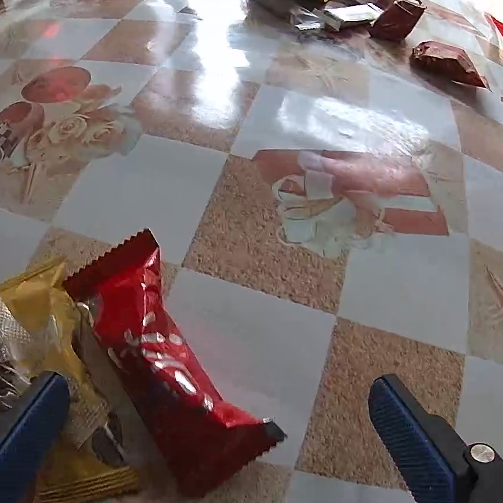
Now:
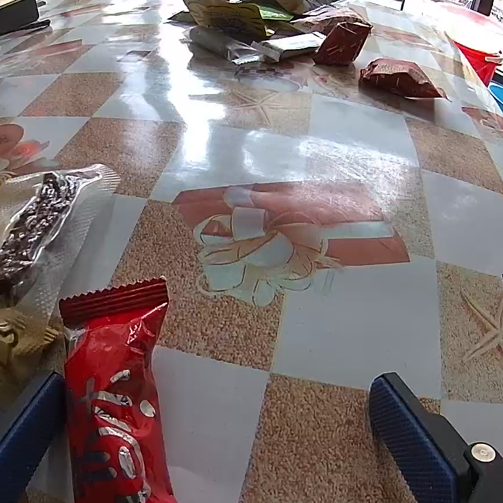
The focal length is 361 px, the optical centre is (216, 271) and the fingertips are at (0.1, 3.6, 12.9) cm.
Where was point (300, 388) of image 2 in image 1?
[360, 331]
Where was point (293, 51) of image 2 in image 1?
[352, 22]
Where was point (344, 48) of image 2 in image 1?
[400, 25]
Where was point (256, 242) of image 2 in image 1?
[326, 202]
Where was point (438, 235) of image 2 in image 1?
[472, 215]
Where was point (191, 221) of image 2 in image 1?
[269, 178]
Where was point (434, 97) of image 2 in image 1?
[477, 85]
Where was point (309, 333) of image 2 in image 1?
[368, 286]
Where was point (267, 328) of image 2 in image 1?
[335, 278]
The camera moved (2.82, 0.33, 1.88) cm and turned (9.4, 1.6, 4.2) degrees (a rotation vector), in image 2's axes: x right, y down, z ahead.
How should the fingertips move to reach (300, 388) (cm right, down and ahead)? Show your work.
In image 1: (360, 331)
Lens distortion: too large to triangulate
Estimated depth ≈ 11.1 cm
Right of the camera ≈ 2.7 cm
Down from the camera ≈ 3.8 cm
From the fingertips = (right, down, depth) − fingertips = (2.7, 3.8, 11.1) − (0.1, 3.6, 12.9) = (2.6, 0.2, -1.8) cm
Between the fingers? maybe
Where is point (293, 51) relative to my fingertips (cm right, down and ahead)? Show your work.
In image 1: (352, 22)
Lens distortion: too large to triangulate
Estimated depth ≈ 23.3 cm
Right of the camera ≈ 5.8 cm
Down from the camera ≈ -16.7 cm
From the fingertips = (right, down, depth) − fingertips = (5.8, -16.7, 23.3) − (0.1, 3.6, 12.9) = (5.7, -20.3, 10.4) cm
Between the fingers? no
